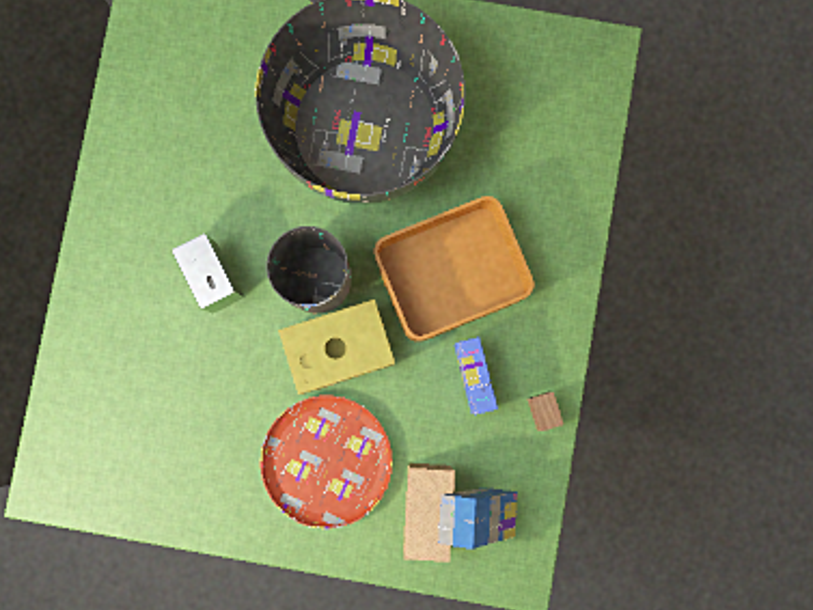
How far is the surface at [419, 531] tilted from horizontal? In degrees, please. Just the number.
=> 0
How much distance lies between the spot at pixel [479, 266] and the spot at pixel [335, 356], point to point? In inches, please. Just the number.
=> 9
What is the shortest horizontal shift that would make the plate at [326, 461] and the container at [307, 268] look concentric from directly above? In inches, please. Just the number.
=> 9
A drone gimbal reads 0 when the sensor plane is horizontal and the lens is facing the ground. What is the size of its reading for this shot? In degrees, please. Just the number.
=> 6
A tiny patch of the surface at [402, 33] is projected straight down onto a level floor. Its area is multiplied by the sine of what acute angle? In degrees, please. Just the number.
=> 12
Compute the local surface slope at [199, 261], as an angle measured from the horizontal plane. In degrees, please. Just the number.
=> 0
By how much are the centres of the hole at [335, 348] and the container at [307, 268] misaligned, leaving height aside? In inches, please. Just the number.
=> 4
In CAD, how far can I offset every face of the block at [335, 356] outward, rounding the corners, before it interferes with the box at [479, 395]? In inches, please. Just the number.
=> 3
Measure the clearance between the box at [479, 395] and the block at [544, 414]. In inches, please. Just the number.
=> 2
